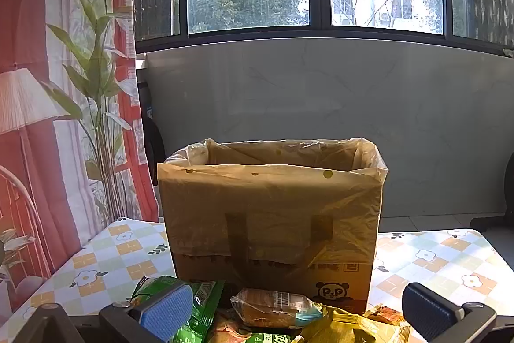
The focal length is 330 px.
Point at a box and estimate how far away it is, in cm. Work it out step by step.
Position in the image: (272, 213)
Opposite edges: (161, 196), (378, 228)
Size in pixels = √((378 − 161)² + (228 − 196)²) = 219 px
Real size ≈ 29.2 cm
Distance = focal length × real size / size in pixels = 330 × 29.2 / 219 = 44.0 cm
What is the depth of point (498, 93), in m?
1.542
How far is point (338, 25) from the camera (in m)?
1.552
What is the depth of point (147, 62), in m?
1.464
